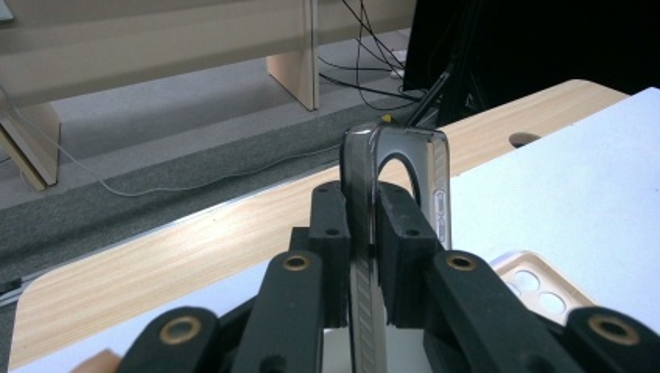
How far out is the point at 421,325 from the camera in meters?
0.079

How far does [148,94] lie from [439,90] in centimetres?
162.9

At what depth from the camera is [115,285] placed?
284 mm

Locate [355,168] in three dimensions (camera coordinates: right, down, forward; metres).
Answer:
(0.008, -0.006, 0.104)

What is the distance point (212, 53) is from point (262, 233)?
1.302m

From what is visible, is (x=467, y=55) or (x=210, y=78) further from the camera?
(x=210, y=78)

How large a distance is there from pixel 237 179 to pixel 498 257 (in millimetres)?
1251

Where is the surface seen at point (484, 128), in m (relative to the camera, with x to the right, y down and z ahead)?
(0.212, -0.080, 0.460)

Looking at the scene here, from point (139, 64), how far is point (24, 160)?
567 mm

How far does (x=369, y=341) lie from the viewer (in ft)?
0.321

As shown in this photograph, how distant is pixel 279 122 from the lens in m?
1.726

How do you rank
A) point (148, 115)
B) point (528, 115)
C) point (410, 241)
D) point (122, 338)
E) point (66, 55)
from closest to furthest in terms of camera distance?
point (410, 241) → point (122, 338) → point (528, 115) → point (66, 55) → point (148, 115)

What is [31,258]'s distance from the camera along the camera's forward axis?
1.117 meters

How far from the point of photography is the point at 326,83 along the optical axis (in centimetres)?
203.7

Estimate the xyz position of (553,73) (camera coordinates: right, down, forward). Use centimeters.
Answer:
(76.5, -38.8, 114.6)

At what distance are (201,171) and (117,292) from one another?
1.230 m

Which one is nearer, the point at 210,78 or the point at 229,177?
the point at 229,177

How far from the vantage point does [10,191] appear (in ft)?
4.424

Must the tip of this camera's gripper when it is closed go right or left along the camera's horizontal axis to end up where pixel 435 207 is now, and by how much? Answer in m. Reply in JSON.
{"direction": "right", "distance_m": 0.033}

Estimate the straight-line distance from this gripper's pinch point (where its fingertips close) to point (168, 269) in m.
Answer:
0.244

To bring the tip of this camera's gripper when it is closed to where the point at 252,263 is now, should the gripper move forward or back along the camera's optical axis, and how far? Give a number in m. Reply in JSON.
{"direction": "forward", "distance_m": 0.185}

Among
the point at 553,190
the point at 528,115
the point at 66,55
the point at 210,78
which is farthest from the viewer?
the point at 210,78

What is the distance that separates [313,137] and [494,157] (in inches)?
49.56

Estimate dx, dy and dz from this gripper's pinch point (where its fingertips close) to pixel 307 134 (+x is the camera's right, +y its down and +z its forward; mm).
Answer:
(-118, -263, 1531)

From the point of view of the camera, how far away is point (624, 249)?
0.281m

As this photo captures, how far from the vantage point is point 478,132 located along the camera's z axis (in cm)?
45.1

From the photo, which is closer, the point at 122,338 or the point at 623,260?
the point at 122,338
